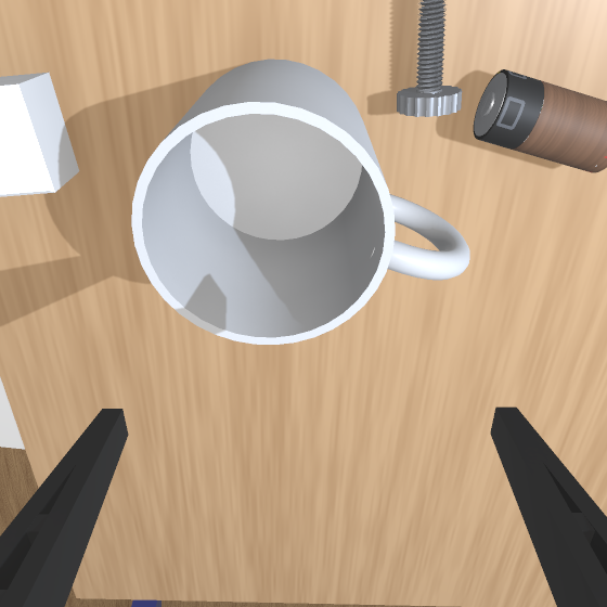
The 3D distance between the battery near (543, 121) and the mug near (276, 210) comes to 110 millimeters.
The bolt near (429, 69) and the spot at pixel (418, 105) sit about 13 millimeters from each other.
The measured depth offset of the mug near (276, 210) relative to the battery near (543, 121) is 42 millimeters.
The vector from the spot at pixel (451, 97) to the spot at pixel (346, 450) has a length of 207 millimeters.
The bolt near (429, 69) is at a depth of 196 millimeters.
